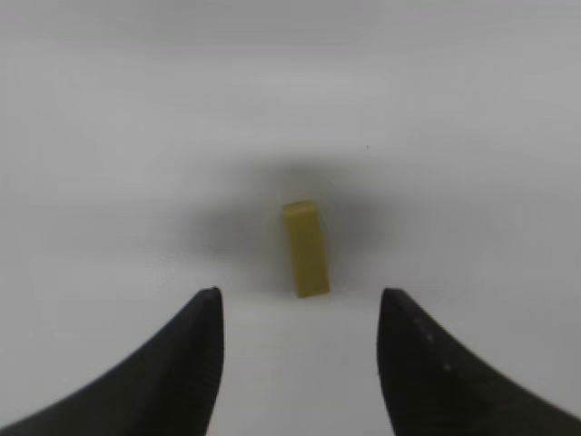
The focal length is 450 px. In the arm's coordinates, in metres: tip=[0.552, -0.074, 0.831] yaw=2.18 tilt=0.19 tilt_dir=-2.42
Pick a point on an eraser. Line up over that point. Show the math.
Eraser: at (306, 248)
Where the gripper would land: (301, 277)
Offset right in the image: about 0.002 m
Offset up in the image: about 0.011 m
Image right, in the arm's axes = (cos(yaw), sin(yaw)) = (cos(2.18), sin(2.18)) = (-0.572, 0.820)
Image up, in the arm's axes = (-sin(yaw), cos(yaw)) = (-0.820, -0.572)
Move = offset right * image right + offset up * image up = 0.002 * (-0.572, 0.820) + 0.011 * (-0.820, -0.572) = (-0.010, -0.005) m
Target = tip + move = (0.552, -0.074) + (-0.010, -0.005) = (0.542, -0.079) m
Length of the move = sqrt((-0.010)^2 + (-0.005)^2) = 0.011 m
Lined up already (within 0.02 m)? 0.011 < 0.02, so yes
